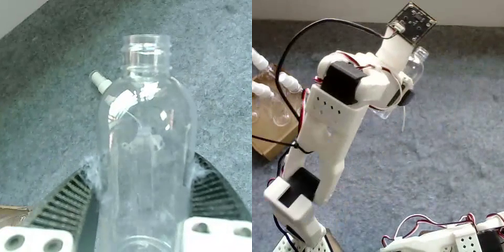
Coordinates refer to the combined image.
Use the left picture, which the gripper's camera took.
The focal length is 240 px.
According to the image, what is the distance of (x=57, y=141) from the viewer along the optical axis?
350 mm

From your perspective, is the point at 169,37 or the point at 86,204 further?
the point at 169,37

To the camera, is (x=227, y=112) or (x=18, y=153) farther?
(x=18, y=153)

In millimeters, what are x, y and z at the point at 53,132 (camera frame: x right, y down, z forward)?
(-108, 10, 353)

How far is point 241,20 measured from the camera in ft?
1.129

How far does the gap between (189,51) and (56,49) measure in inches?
8.13

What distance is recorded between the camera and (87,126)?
1.140ft

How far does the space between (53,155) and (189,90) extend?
21.6cm

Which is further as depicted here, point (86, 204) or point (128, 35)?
point (128, 35)

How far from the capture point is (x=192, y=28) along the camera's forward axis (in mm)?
353

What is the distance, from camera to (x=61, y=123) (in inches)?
13.96

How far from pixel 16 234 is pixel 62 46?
352 mm

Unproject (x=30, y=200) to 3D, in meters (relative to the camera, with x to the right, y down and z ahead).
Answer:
(-0.135, 0.106, 0.337)

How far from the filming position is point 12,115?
36.9 centimetres

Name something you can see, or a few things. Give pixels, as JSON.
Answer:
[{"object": "clear bottle", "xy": [146, 105]}]

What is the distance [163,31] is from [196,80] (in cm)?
9.3

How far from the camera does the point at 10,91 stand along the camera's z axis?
0.378 metres

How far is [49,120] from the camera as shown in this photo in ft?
1.176
